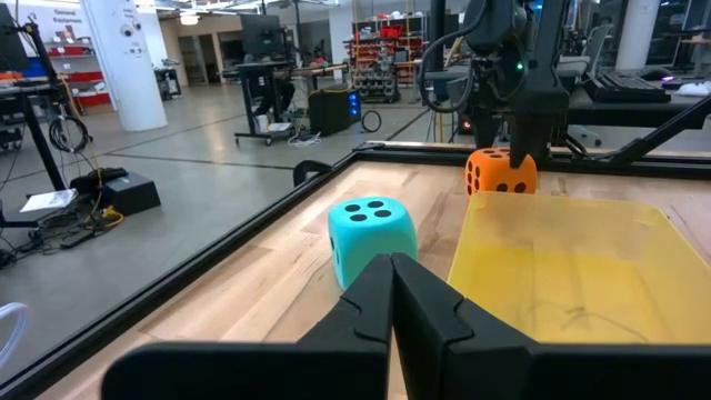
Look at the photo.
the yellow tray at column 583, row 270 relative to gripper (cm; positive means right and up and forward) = +23.2, -14.4, +24.2
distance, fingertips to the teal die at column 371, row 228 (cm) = 23.6
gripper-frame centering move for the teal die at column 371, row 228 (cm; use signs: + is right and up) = +0.1, -8.5
